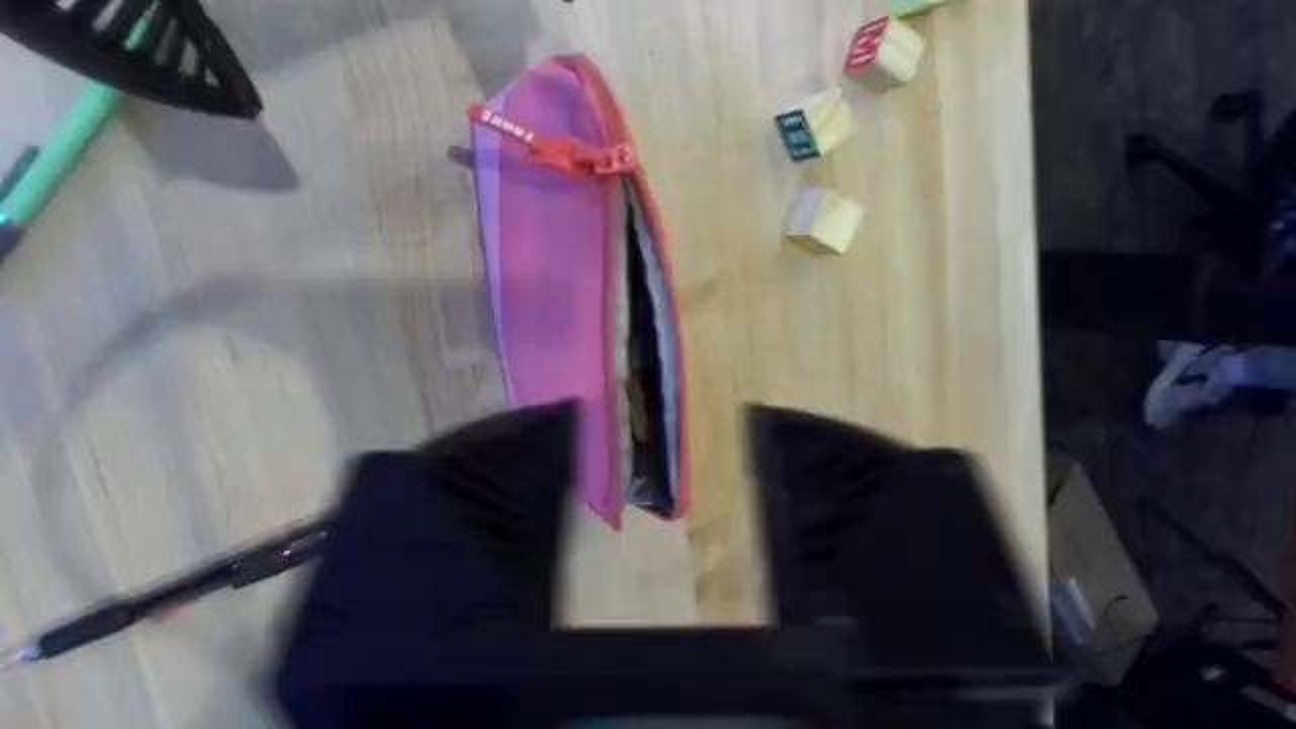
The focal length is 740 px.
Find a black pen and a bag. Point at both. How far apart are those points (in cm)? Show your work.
Black pen: pixel (280, 553), depth ≈ 35.7 cm
Bag: pixel (574, 233), depth ≈ 32.2 cm
Gap across the image ≈ 20.8 cm
Depth gap = 35.7 - 32.2 = 3.5 cm
Total distance = √(gap across the image² + depth gap²) = √(20.8² + 3.5²) = 21.1 cm
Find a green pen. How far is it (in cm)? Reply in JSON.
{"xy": [43, 169], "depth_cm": 29.7}
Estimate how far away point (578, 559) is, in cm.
43.1
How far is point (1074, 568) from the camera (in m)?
1.85
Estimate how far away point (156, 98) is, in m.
0.18
